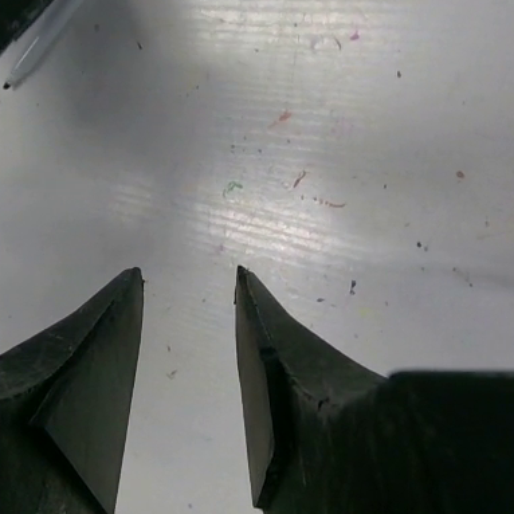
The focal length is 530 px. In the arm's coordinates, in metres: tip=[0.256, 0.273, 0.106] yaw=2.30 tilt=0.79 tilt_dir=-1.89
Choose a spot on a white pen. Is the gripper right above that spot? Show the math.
White pen: pixel (47, 30)
Spot straight below the gripper: (292, 220)
Gap right in the picture ≈ -0.130 m
Gap up in the picture ≈ 0.087 m
Picture right, in the arm's axes = (cos(yaw), sin(yaw)) = (cos(2.30), sin(2.30)) = (-0.666, 0.746)
Picture up, in the arm's axes = (-sin(yaw), cos(yaw)) = (-0.746, -0.666)
Move = gap right · picture right + gap up · picture up = -0.130 · (-0.666, 0.746) + 0.087 · (-0.746, -0.666) = (0.022, -0.155) m
Target = tip + move = (0.256, 0.273) + (0.022, -0.155) = (0.278, 0.118) m
Distance to move = √(0.022² + (-0.155)²) = 0.157 m
Lined up (within 0.02 m)? 0.157 ≥ 0.02, so no
